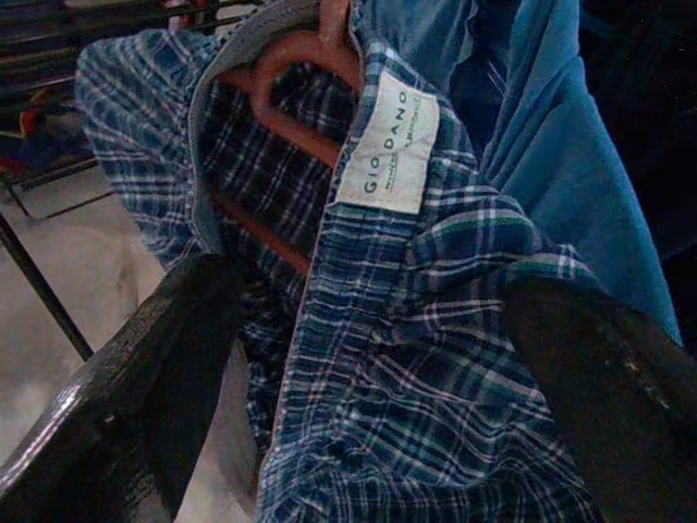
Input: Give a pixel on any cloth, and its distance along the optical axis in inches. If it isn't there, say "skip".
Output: (x=369, y=293), 4.8 in
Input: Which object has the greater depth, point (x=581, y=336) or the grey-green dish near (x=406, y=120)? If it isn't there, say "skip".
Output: skip
